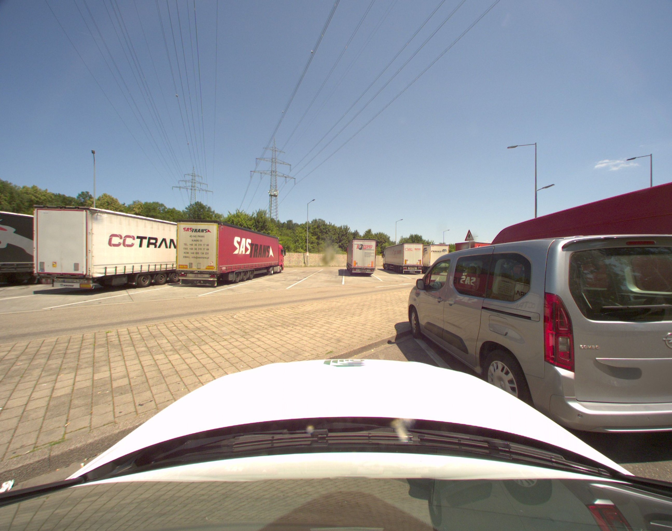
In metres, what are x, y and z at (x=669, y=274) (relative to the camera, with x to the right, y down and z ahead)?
(2.79, 0.08, 2.13)

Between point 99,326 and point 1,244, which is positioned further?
point 1,244

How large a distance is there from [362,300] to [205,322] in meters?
5.23

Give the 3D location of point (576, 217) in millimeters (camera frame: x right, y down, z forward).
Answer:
(4136, -799, 4414)

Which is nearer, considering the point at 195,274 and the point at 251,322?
the point at 251,322

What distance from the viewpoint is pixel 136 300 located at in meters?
10.8

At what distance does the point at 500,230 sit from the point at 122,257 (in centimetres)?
1690

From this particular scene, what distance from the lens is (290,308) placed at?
7.78 metres

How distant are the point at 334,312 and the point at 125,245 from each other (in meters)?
12.8

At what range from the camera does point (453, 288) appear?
400cm

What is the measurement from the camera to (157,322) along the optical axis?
646cm

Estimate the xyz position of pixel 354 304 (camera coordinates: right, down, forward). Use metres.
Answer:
(0.47, 1.36, 8.63)

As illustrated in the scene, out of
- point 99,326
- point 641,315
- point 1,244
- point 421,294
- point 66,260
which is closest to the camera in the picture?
point 641,315

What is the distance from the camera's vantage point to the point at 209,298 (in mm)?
11227

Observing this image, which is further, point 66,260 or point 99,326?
point 66,260

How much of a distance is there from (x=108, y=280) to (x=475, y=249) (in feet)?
54.0

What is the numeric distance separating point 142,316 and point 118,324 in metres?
1.02

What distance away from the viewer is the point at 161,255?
15.8 metres

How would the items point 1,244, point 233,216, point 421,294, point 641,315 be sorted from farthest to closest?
point 233,216 → point 1,244 → point 421,294 → point 641,315

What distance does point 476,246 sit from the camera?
129 inches

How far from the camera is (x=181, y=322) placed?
595 centimetres

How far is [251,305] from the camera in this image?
30.3 ft

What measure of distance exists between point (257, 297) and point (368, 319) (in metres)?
6.89
